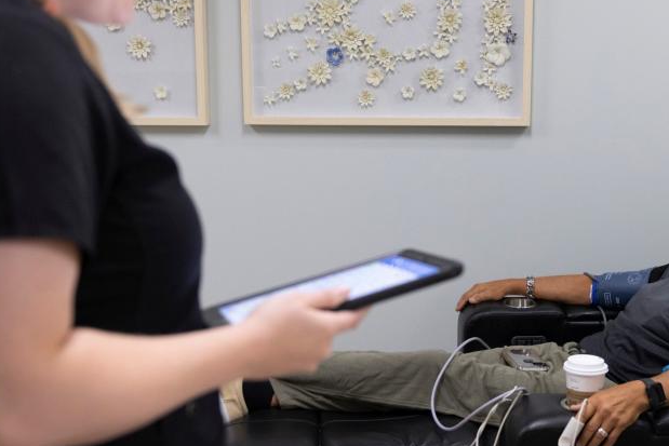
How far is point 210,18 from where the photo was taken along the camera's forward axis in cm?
300

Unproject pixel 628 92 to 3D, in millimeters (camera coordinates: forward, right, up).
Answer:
(2795, 1047, 465)

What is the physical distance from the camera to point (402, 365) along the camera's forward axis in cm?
234

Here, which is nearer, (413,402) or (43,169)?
(43,169)

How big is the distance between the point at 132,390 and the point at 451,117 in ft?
7.84

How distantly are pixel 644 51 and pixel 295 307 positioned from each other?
95.7 inches

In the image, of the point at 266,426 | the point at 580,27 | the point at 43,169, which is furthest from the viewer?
the point at 580,27

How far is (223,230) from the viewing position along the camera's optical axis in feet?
10.3

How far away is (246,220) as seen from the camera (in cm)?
313

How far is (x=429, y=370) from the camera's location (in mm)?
2333

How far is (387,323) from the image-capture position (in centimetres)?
313

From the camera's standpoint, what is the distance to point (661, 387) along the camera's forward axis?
6.32ft

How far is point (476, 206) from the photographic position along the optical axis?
9.71ft

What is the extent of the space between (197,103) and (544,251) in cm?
140

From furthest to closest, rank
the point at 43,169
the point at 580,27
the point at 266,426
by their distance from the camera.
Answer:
the point at 580,27
the point at 266,426
the point at 43,169

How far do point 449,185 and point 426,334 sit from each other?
59cm

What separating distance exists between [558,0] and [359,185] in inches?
38.6

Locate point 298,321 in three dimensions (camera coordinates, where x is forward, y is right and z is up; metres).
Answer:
(0.71, -0.03, -0.09)

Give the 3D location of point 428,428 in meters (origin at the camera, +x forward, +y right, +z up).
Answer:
(2.22, 0.26, -0.56)

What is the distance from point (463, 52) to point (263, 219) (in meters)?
0.98

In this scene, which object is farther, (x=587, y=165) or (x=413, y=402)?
(x=587, y=165)

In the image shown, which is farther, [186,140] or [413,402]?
[186,140]

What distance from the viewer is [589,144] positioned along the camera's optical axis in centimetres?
286
